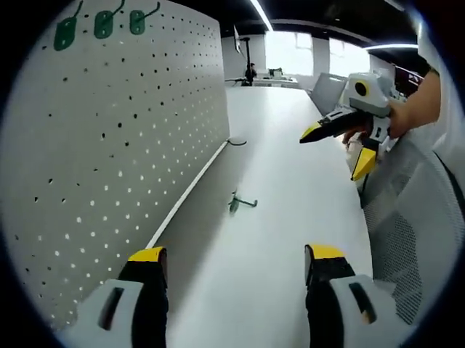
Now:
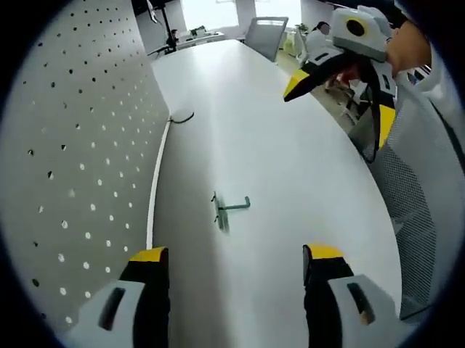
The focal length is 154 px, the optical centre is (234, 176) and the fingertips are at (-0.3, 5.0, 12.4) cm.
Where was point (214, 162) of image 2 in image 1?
[246, 175]
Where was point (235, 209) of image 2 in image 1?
[245, 204]
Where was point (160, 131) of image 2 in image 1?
[216, 145]
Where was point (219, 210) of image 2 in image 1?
[234, 199]
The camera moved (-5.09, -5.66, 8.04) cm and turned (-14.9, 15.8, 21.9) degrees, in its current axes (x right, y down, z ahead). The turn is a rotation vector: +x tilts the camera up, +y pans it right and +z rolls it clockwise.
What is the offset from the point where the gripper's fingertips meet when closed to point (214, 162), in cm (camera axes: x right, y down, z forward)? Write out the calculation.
Same point in image 1: (246, 175)
Lens distortion: small
With the camera's turn undone = (246, 175) rotated by (14.9, -15.8, -21.9) degrees = (194, 138)
Parallax in y = 138 - 162 = -24 px
Pixels from centre = 138 - 176 = -38 px
Depth = (focal length * move down - pixels from centre * move ahead) / parallax = (154 * (-5.66) - (-38) * 8.04) / (-24) = (-871.64 - (-305.52)) / (-24) = -566.12 / (-24) = 23.6 cm
Right of the camera ≈ -3.1 cm
Down from the camera ≈ -2.3 cm
From the fingertips = (right, down, depth) - fingertips = (-3.1, -2.3, 23.6) - (-0.3, 5.0, 12.4) = (-2.8, -7.3, 11.2) cm
Would the fingertips close on that exact spot? no
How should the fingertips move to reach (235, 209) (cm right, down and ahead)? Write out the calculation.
Same point in image 1: (245, 204)
Lens distortion: small
With the camera's turn undone = (245, 204) rotated by (14.9, -15.8, -21.9) degrees = (205, 166)
Parallax in y = 166 - 209 = -43 px
Pixels from centre = 166 - 176 = -10 px
Depth = (focal length * move down - pixels from centre * move ahead) / parallax = (154 * (-5.66) - (-10) * 8.04) / (-43) = (-871.64 - (-80.4)) / (-43) = -791.24 / (-43) = 18.4 cm
Right of the camera = (x - centre x) * depth / focal length = (235 - 234) * 18.4 / 154 = 0.1 cm
Down from the camera = (y - centre y) * depth / focal length = (209 - 176) * 18.4 / 154 = 3.9 cm
From the fingertips = (right, down, depth) - fingertips = (0.1, 3.9, 18.4) - (-0.3, 5.0, 12.4) = (0.4, -1.1, 6.0) cm
Would the fingertips close on that exact spot? no
